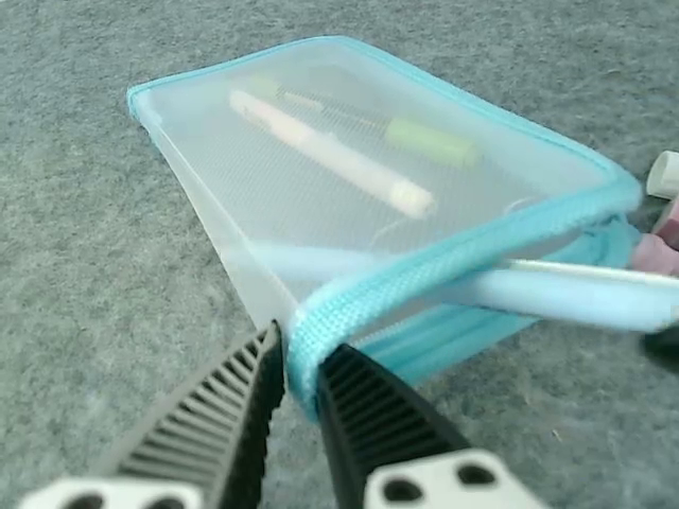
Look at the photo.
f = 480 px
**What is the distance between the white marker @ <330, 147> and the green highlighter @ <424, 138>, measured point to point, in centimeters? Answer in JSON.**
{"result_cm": 4.3}

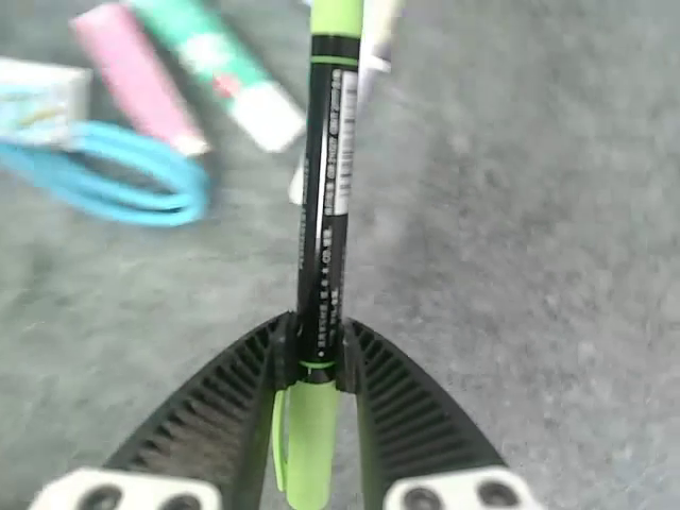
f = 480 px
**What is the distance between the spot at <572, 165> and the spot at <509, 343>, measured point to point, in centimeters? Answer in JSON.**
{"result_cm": 8.8}

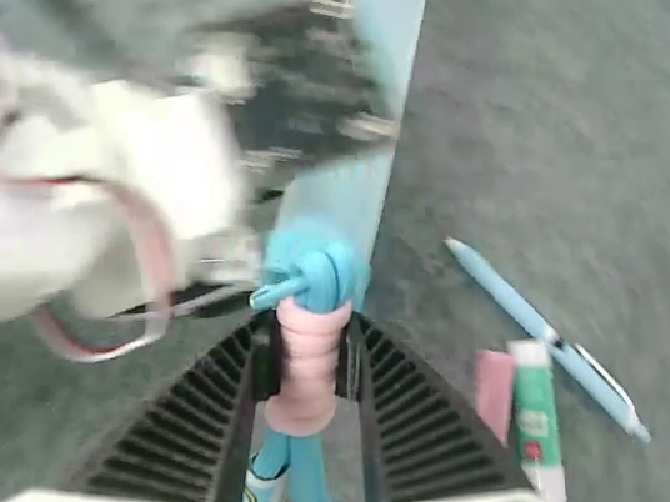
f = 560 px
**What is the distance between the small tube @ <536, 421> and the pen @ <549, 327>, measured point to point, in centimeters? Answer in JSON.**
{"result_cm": 5.0}

